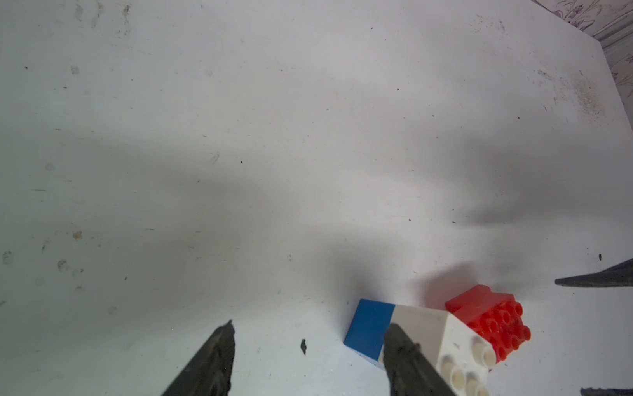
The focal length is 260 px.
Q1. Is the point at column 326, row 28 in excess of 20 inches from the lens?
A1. nope

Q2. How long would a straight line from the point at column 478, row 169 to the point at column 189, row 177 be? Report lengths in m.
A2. 0.287

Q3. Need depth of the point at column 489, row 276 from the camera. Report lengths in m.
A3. 0.258

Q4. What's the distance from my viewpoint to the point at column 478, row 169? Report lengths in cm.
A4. 28.9

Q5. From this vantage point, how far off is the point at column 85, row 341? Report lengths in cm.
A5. 13.1

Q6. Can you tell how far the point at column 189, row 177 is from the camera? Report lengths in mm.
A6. 167

